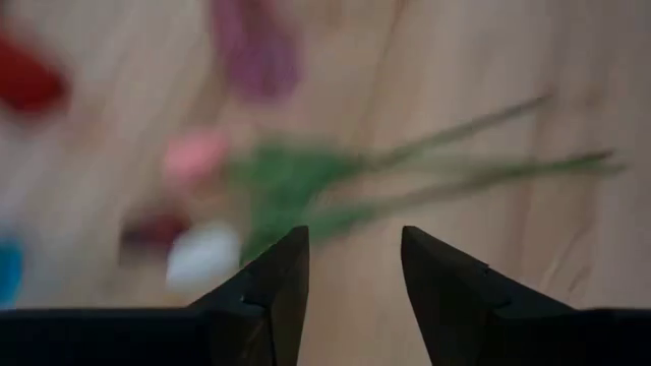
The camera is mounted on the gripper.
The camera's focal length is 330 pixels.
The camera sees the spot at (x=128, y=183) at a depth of 25.7 centimeters.
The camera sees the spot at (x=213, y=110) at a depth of 27.3 centimeters.
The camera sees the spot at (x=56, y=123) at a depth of 27.6 centimeters.
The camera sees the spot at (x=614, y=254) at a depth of 22.6 centimeters.
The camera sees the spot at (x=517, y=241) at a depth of 23.2 centimeters.
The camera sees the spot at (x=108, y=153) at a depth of 26.5 centimeters.
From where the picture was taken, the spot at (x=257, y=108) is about 27.2 centimeters away.
